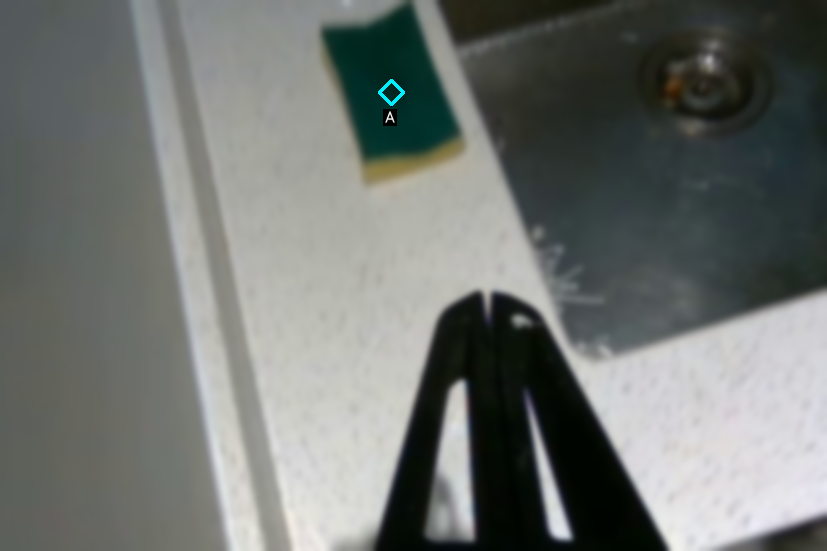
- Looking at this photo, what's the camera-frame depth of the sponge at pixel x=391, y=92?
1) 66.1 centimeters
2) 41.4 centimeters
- 2)
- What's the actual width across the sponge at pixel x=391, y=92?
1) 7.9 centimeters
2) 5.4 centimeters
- 2)
